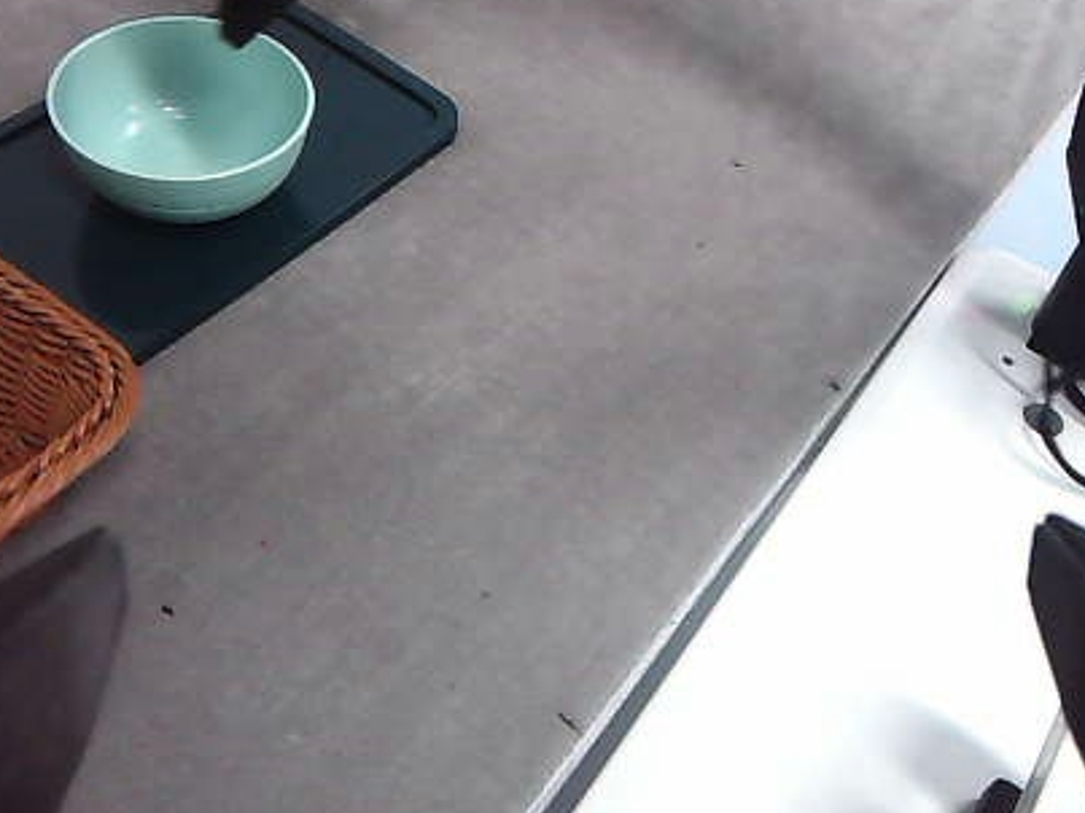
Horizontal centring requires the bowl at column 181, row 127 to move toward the right.
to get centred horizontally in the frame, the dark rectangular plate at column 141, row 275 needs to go right.
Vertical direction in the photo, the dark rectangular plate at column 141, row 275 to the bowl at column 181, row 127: up.
